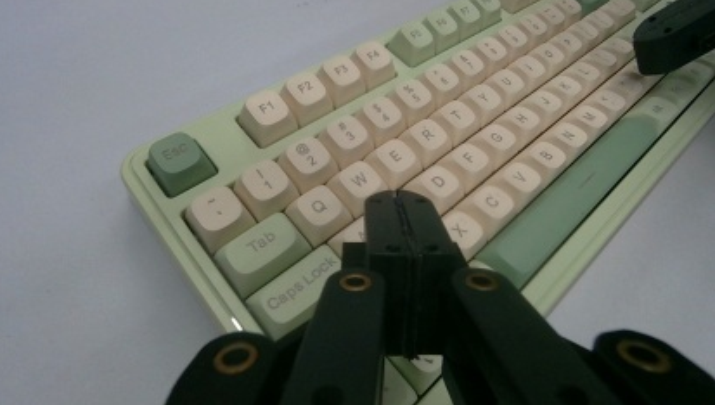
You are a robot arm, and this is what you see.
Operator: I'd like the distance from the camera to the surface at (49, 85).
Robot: roughly 19.7 cm
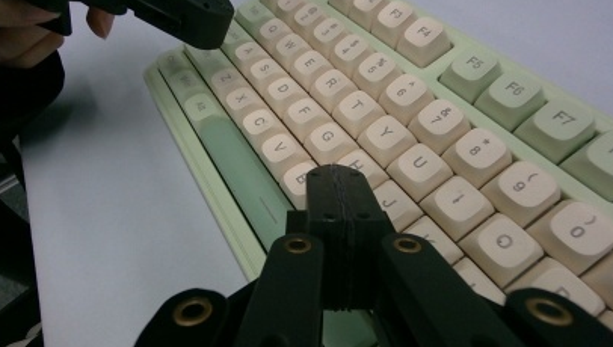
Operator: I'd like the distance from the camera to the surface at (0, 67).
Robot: roughly 18.2 cm
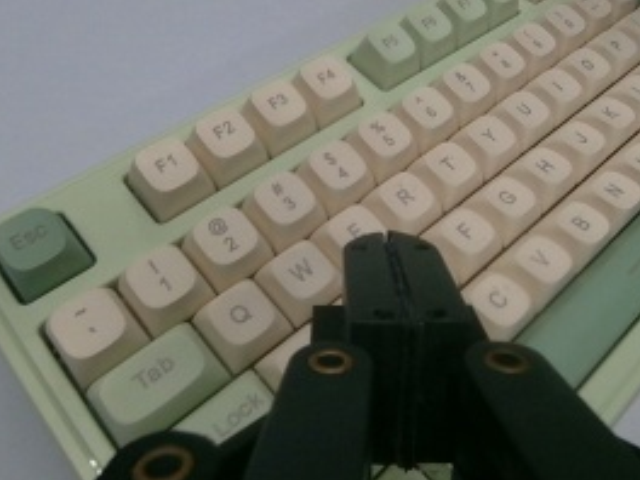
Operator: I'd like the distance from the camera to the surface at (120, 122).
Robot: roughly 20.3 cm
